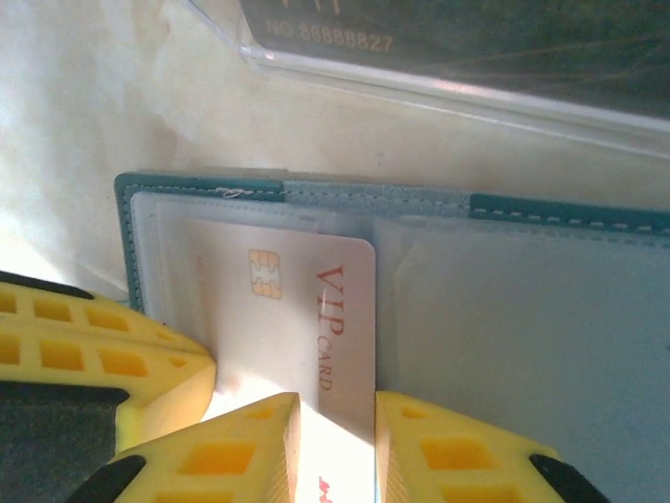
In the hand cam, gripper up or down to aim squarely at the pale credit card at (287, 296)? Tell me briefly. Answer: In the picture, up.
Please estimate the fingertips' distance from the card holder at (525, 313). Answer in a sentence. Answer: I'd put it at 4.6 cm.
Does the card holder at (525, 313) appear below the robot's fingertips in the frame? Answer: No.
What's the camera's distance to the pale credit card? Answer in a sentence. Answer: I'd say 9.7 cm.
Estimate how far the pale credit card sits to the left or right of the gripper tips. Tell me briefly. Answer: 1.2 cm to the left, approximately.
